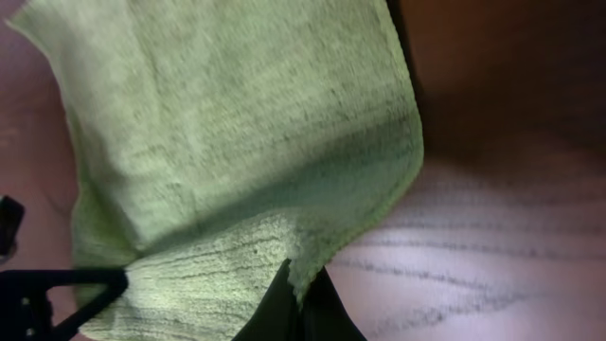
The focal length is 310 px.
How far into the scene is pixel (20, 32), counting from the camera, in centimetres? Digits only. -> 28.5
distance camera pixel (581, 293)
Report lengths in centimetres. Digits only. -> 10.1
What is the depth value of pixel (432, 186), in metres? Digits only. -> 0.120
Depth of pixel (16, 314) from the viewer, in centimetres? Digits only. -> 21.3
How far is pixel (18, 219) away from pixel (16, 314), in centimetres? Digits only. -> 9.1
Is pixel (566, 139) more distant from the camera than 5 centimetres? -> yes
